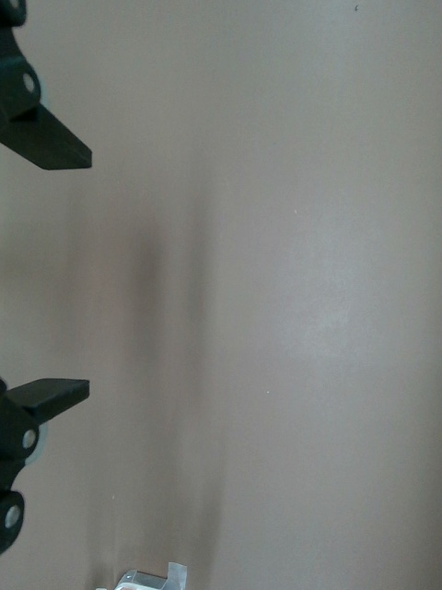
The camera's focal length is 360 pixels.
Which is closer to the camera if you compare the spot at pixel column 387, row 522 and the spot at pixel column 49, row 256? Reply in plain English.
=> Of the spot at pixel column 387, row 522 and the spot at pixel column 49, row 256, nearest the camera position is the spot at pixel column 387, row 522.
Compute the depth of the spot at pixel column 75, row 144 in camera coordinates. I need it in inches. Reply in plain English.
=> The z-distance from the camera to the spot at pixel column 75, row 144 is 5.4 in.
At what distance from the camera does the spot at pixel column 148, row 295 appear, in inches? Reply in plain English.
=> The camera sees the spot at pixel column 148, row 295 at a depth of 22.5 in.
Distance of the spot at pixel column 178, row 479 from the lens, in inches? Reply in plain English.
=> The spot at pixel column 178, row 479 is at a depth of 22.0 in.
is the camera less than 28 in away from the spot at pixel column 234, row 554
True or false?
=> true
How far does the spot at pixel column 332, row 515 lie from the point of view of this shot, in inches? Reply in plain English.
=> The spot at pixel column 332, row 515 appears at a camera distance of 20.5 in.
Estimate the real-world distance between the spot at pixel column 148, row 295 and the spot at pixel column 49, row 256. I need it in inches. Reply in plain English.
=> The 3D distance between the spot at pixel column 148, row 295 and the spot at pixel column 49, row 256 comes to 7.4 in.
